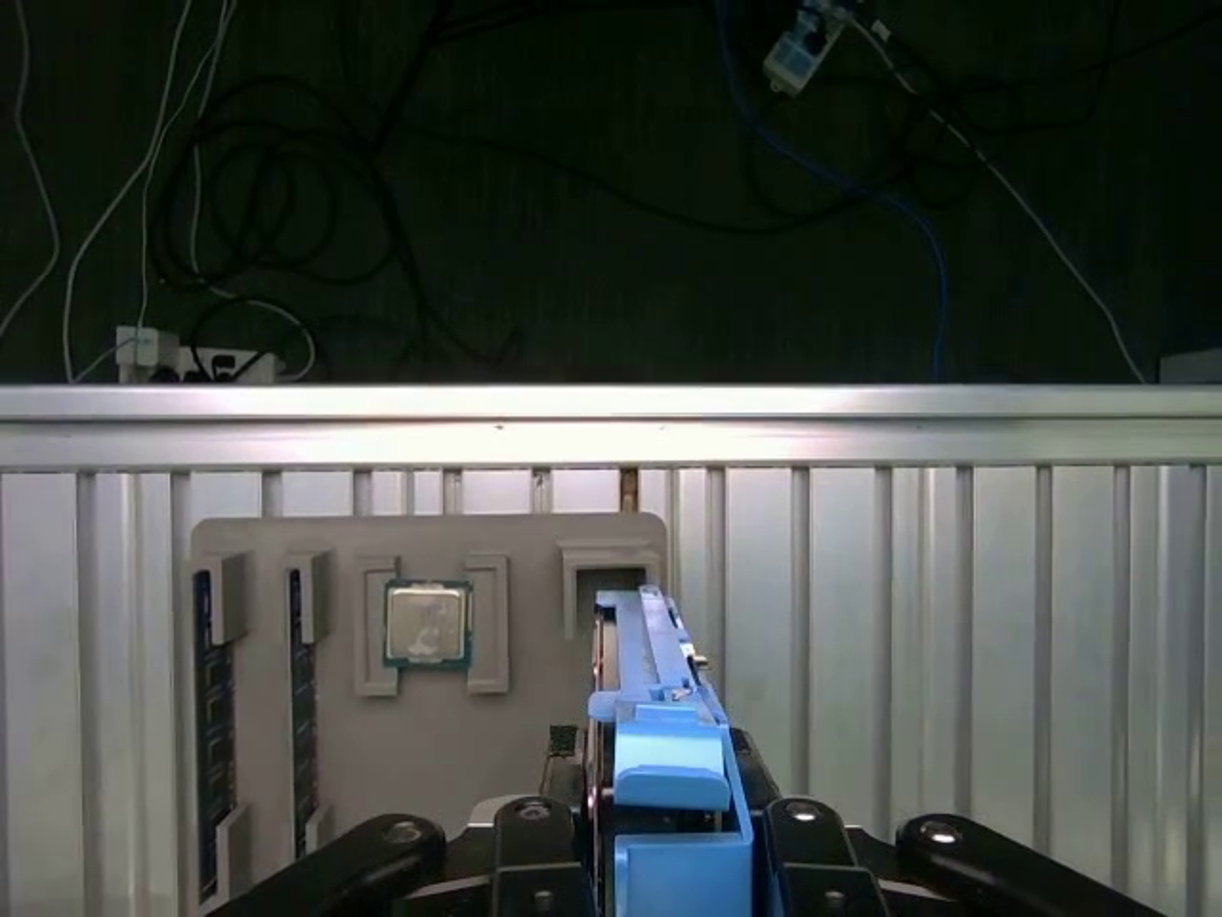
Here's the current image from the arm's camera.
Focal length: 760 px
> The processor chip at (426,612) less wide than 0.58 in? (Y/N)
N
